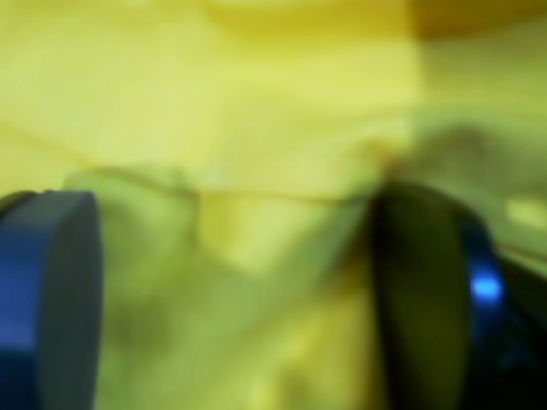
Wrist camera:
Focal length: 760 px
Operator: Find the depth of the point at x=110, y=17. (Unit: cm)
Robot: Approximately 13.8cm.
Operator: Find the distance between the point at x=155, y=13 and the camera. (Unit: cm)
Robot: I'd say 13.7cm.
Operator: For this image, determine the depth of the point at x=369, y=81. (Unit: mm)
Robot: Approximately 135mm.
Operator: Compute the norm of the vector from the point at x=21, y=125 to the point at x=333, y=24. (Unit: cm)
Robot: About 5.9cm apart.
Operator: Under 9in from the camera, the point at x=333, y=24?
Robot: yes
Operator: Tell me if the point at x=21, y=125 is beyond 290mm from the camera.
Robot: no
